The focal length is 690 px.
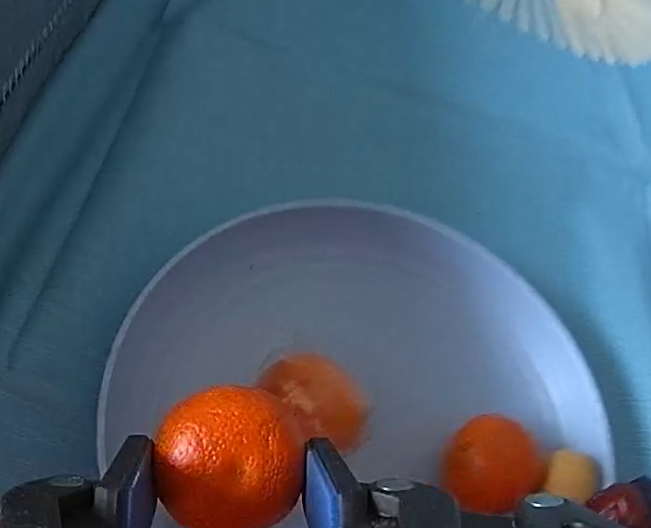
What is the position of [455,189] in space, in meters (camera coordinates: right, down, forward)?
(0.066, -0.038, 0.343)

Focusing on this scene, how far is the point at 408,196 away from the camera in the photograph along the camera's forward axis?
0.331 metres

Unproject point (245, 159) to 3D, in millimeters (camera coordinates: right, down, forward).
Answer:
(-36, -48, 311)

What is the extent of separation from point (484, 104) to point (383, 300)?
0.554 feet

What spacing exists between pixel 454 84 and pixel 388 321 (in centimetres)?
17.8

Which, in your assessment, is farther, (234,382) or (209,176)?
(209,176)

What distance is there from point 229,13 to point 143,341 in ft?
0.723

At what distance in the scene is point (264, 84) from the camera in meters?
0.344

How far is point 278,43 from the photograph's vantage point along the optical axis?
0.365 m

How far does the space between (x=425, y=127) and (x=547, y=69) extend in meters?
0.128

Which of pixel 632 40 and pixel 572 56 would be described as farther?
pixel 632 40

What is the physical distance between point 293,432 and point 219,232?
0.128 meters

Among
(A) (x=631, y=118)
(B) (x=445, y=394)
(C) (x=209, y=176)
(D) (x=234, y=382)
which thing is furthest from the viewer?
(A) (x=631, y=118)

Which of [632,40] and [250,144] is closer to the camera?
[250,144]

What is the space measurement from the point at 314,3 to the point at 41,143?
195mm

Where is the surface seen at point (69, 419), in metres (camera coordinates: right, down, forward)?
(-0.085, 0.052, 0.215)

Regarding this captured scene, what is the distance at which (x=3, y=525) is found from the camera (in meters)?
0.080

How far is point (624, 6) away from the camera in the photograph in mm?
507

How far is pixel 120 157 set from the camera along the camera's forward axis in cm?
29.1

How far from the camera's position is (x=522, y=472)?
0.768 ft

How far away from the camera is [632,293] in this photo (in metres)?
0.341

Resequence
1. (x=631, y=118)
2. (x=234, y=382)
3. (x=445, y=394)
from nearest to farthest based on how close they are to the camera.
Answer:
(x=234, y=382), (x=445, y=394), (x=631, y=118)

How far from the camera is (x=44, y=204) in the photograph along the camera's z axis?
266mm
